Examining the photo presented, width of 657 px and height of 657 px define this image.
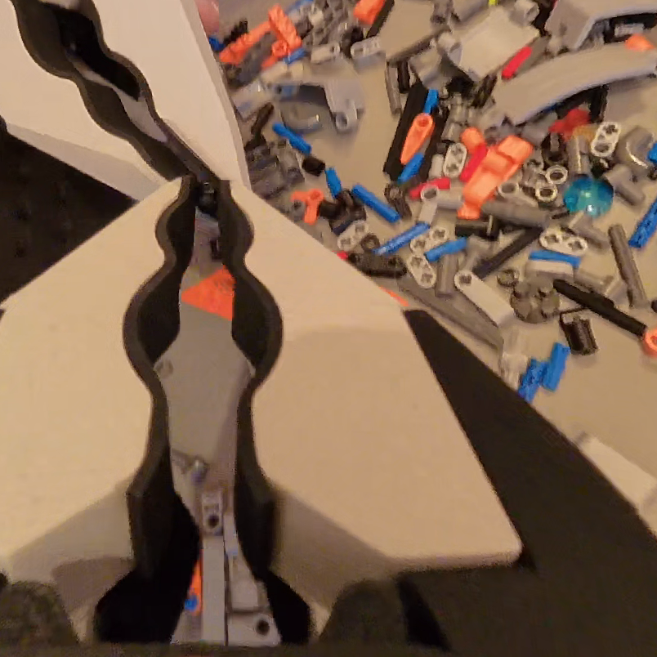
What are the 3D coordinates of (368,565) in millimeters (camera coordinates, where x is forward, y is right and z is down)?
(70, 2, 22)

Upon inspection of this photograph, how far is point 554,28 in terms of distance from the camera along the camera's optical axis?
28.2cm

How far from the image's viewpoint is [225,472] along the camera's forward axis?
0.850 ft

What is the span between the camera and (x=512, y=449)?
82mm

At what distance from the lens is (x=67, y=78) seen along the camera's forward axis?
15.1 cm

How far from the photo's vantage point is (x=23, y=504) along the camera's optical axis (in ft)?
0.214

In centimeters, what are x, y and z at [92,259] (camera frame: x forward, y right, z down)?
(9.8, -3.8, -1.1)

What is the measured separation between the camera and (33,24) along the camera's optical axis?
15.8 cm

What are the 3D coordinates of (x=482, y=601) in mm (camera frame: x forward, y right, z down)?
(67, 12, 24)

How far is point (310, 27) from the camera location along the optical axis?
0.319 m

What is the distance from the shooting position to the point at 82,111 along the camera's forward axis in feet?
0.493

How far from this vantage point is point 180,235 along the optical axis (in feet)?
0.393
